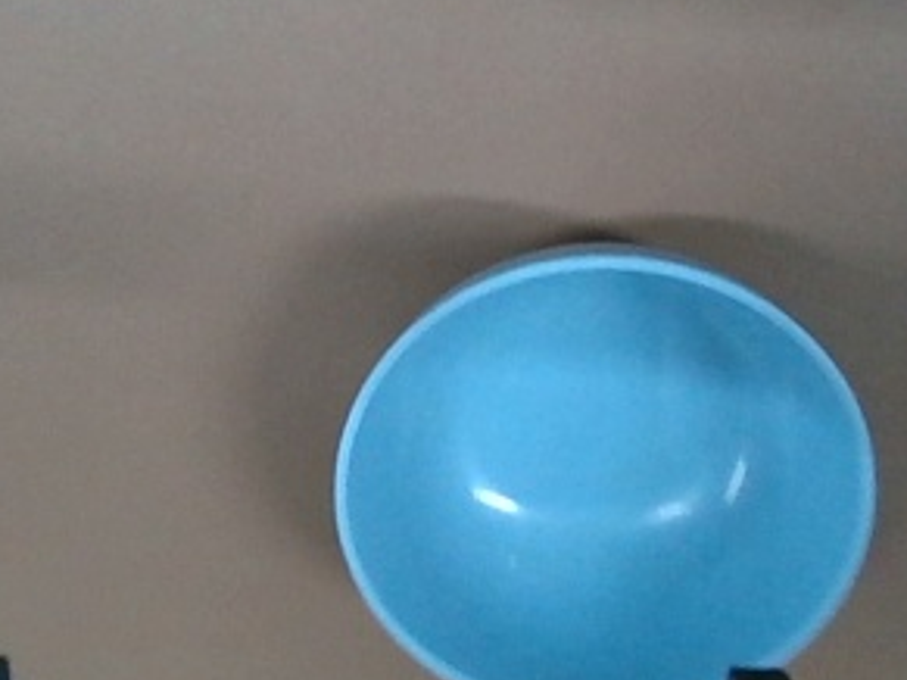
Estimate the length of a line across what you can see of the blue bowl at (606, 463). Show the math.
Real span ≈ 13.4 cm
Edges: (427, 666), (780, 313)
Span in the image = sqrt((780 - 427)^2 + (666 - 313)^2) = 499 px
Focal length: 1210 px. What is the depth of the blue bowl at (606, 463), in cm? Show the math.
Distance = focal length * real span / span in the image = 1210 * 13.4 / 499 = 32.5 cm
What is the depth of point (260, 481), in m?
0.371
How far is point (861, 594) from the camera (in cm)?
37.2
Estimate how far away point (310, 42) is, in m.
0.321
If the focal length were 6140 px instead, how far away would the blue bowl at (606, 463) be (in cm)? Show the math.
Distance = focal length * real span / span in the image = 6140 * 13.4 / 499 = 164.9 cm
